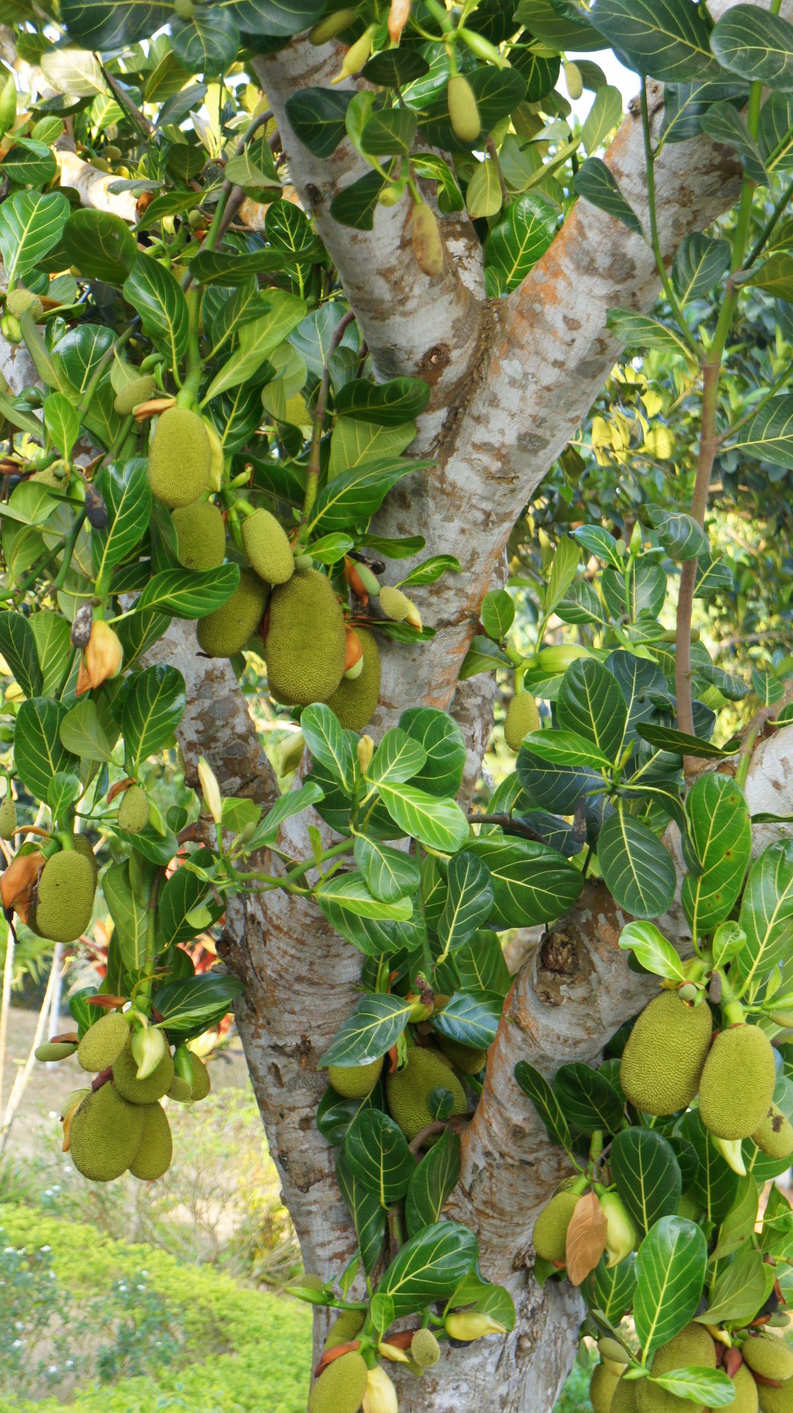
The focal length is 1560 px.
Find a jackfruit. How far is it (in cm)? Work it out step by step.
Pixel: (306, 639)
Endpoints: (304, 705), (306, 570)
Size in the image = sqrt((306 - 304)**2 + (705 - 570)**2) = 135 px
Actual size ~ 14.2 cm
Distance from the camera = focal length * actual size / size in the image = 1560 * 14.2 / 135 = 164.1 cm
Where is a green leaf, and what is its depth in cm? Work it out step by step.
Pixel: (667, 1281)
Endpoints: (652, 1349), (682, 1217)
Size in the image = sqrt((682 - 652)**2 + (1349 - 1217)**2) = 135 px
Actual size ~ 14.4 cm
Distance from the camera = focal length * actual size / size in the image = 1560 * 14.4 / 135 = 166.4 cm
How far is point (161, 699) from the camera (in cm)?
166.9
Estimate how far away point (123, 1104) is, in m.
1.749
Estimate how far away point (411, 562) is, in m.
1.922
